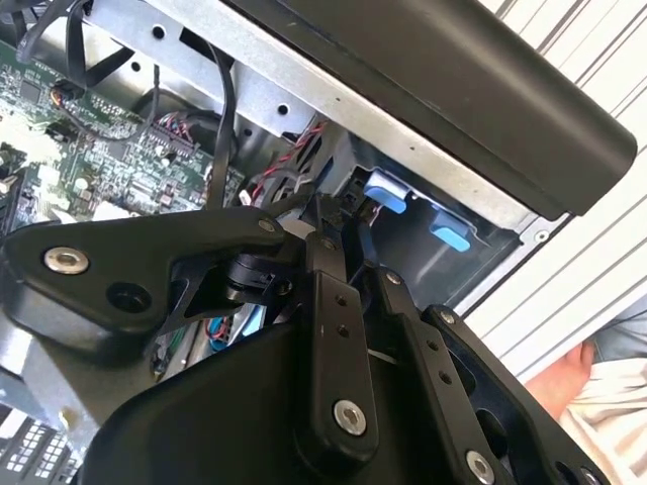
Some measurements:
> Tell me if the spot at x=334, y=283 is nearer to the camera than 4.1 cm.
no
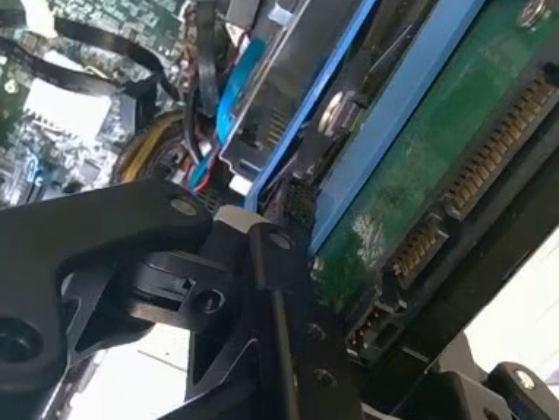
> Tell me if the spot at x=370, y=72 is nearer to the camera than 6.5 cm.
no
